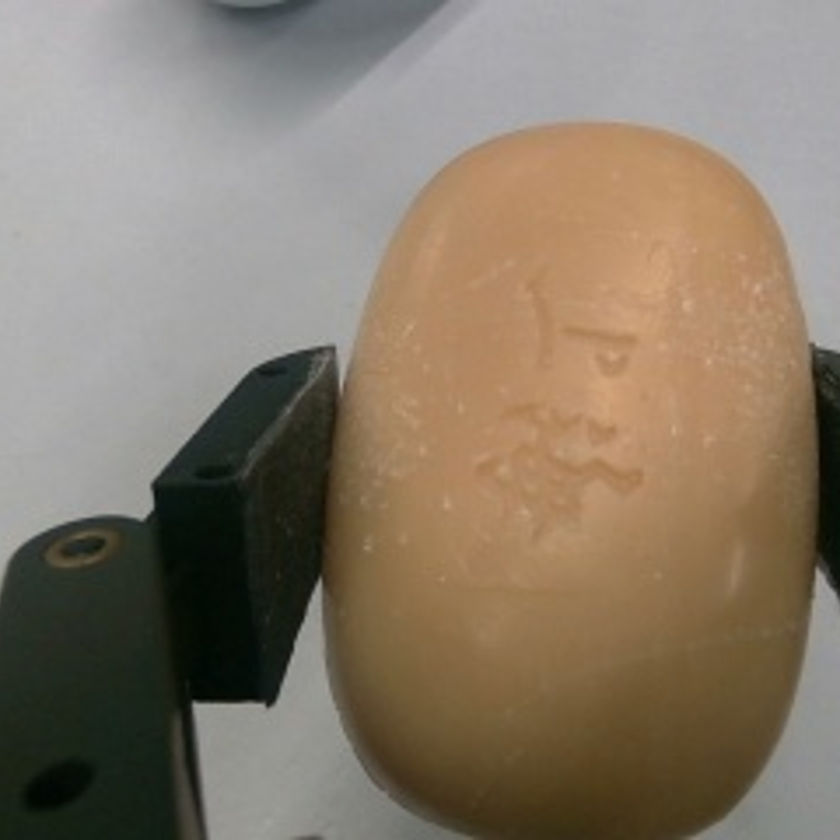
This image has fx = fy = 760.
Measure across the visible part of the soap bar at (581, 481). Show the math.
Actual span: about 5.7 cm
Endpoints: (330, 481), (813, 481)
Span in pixels = 813 - 330 = 483 px
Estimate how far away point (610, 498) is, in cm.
7.7
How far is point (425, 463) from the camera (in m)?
0.083
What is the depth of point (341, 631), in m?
0.086
